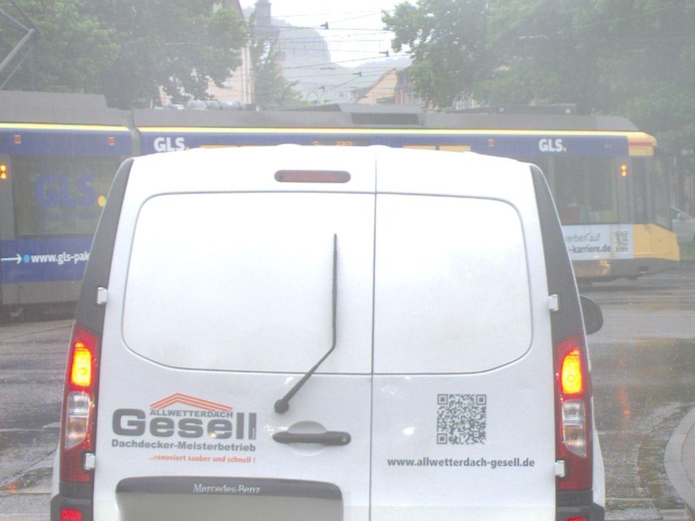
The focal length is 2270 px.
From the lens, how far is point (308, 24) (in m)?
6.89

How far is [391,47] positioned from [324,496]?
4.45 ft

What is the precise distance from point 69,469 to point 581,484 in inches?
62.2

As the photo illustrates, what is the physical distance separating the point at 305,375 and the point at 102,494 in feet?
2.39

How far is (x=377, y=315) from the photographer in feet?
22.5

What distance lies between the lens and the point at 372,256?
686 centimetres

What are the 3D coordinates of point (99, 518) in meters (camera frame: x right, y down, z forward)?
(-0.75, 0.78, 6.89)

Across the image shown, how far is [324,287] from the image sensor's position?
6.87 metres

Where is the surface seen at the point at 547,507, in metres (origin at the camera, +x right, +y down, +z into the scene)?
(0.61, 0.74, 6.83)

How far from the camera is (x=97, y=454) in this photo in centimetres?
684

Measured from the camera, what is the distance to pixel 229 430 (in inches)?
270

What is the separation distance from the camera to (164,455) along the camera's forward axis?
272 inches

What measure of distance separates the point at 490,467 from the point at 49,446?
1.34 m

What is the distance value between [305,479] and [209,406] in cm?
36

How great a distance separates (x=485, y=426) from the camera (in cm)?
684

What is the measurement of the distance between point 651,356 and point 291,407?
1105 mm

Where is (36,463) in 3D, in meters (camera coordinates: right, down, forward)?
(-0.95, 0.61, 6.92)

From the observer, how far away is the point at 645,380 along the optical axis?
267 inches
